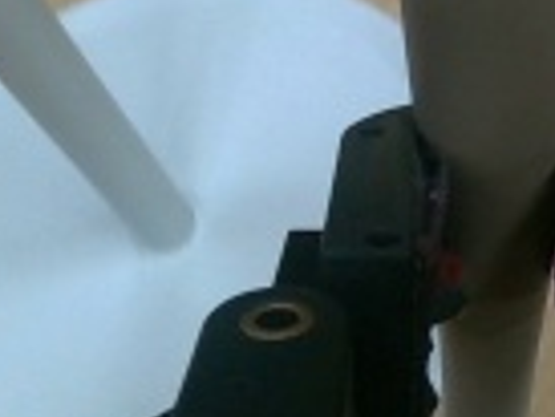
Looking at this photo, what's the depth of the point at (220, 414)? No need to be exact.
~64 millimetres

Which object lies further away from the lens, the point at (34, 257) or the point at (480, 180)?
the point at (34, 257)

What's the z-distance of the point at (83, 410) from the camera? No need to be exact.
~282 millimetres

